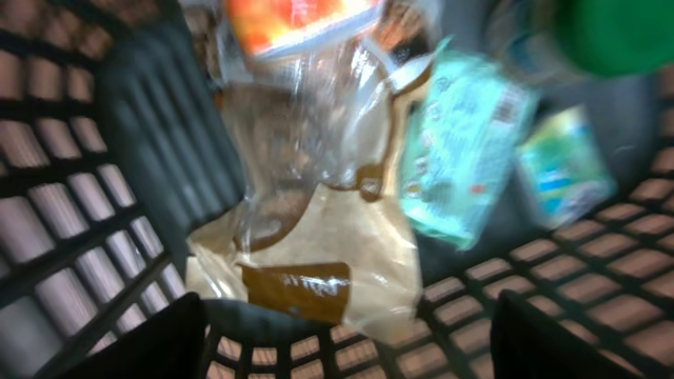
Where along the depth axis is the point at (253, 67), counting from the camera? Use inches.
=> The camera sees the point at (253, 67) at a depth of 7.1 inches.
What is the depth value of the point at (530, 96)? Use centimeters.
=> The point at (530, 96) is at a depth of 22.9 centimeters.
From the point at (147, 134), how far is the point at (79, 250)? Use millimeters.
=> The point at (79, 250) lies at a distance from the point at (147, 134) of about 88 millimeters.
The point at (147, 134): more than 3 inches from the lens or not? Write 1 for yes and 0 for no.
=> 1
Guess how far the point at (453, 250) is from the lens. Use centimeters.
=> From the viewpoint of this photo, the point at (453, 250) is 25.8 centimeters away.
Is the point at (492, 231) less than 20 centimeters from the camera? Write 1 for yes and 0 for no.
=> 0
